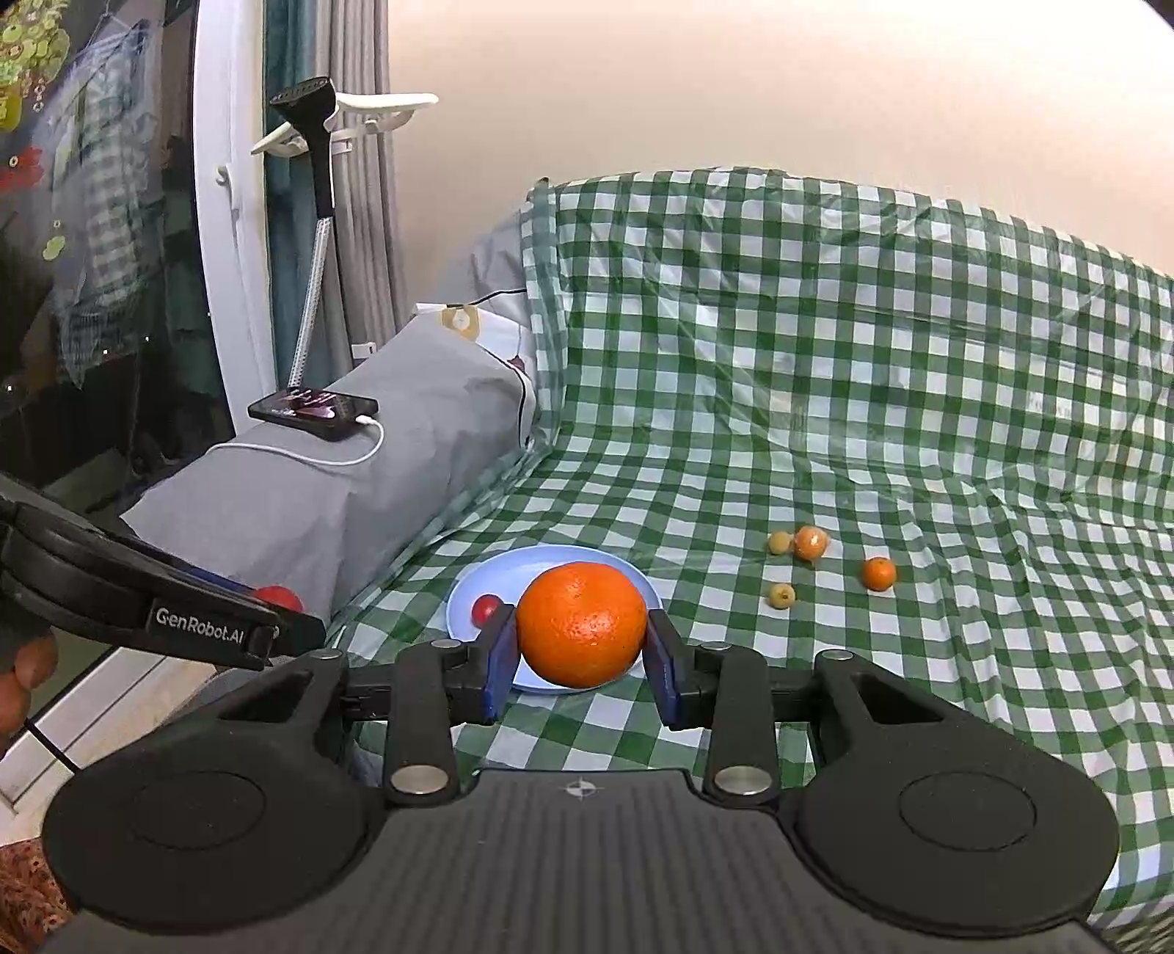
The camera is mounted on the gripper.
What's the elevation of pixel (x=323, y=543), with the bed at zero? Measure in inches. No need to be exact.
Its height is 4 in.
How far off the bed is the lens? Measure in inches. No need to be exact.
It's 14 in up.
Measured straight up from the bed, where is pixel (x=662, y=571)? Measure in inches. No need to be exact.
Its height is 0 in.
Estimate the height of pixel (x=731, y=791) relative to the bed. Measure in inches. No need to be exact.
Its height is 12 in.
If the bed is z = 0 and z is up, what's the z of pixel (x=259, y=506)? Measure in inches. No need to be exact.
Its height is 6 in.
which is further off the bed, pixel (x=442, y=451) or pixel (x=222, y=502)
Pixel (x=222, y=502) is higher.
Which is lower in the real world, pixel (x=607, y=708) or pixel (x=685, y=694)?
Pixel (x=607, y=708) is lower.
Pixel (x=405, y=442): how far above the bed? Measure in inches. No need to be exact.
Its height is 5 in.
